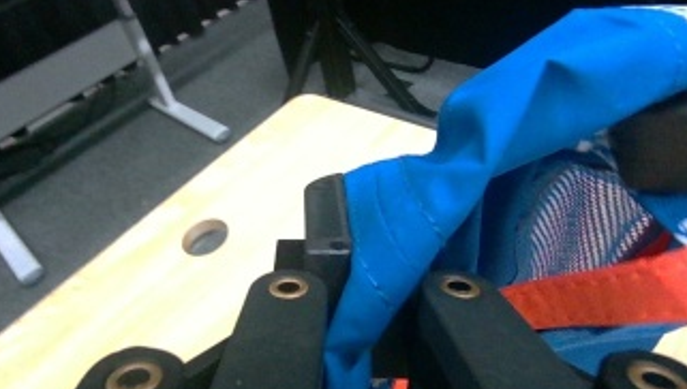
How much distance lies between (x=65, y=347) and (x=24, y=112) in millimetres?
1380

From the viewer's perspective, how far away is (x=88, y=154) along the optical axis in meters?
1.70

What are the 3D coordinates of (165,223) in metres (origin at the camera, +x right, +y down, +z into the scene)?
(-0.193, 0.031, 0.488)

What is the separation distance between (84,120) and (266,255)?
1.81 metres

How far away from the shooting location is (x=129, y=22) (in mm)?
1537

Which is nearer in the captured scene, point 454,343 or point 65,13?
point 454,343

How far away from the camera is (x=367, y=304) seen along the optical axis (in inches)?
3.01

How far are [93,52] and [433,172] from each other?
5.769 ft

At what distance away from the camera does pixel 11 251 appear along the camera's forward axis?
1.32 meters

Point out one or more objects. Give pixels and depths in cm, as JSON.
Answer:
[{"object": "orange-red strap", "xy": [645, 291], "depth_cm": 8.5}]

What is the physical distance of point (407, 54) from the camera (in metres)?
1.75

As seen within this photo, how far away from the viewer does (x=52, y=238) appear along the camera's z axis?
54.83 inches

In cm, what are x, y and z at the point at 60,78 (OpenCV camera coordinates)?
(-94.8, -39.2, 148.0)

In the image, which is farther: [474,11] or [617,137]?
[474,11]

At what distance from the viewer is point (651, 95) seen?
79 millimetres

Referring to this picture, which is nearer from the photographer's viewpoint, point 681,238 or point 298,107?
point 681,238

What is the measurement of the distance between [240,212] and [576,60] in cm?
43.0

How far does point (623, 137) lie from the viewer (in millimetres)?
90
